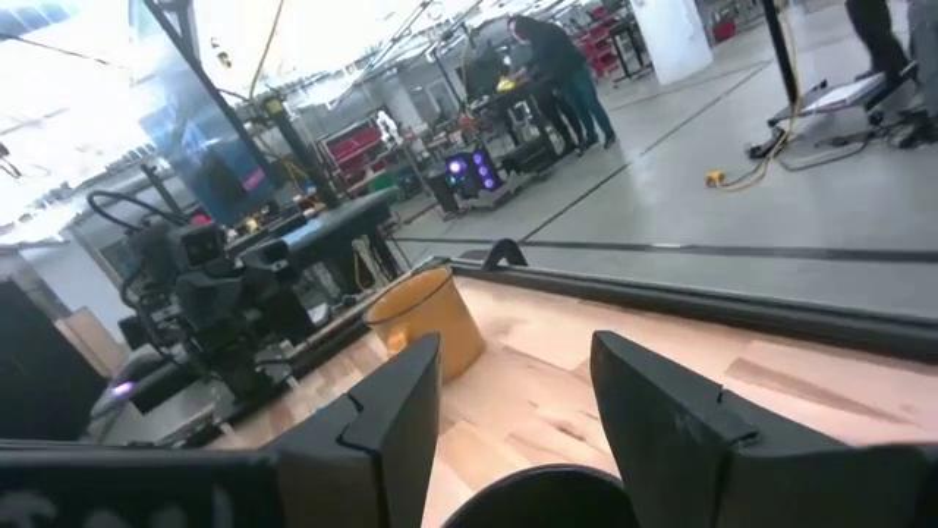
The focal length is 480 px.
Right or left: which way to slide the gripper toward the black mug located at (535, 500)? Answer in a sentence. To grasp the black mug located at (535, 500), the jaws have to slide right.
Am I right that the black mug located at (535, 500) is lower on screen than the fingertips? Yes.
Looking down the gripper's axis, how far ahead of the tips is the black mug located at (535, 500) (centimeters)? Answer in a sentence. Measured along the approach axis, the fingertips are short of the black mug located at (535, 500) by 7.3 cm.
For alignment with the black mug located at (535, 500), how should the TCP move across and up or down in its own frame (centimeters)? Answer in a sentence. The in-plane displacement from the gripper axis to the black mug located at (535, 500) amounts to 2.0 cm to the right and 12.4 cm down.
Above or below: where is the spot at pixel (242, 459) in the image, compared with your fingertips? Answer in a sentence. In the image, the spot at pixel (242, 459) is below the fingertips.
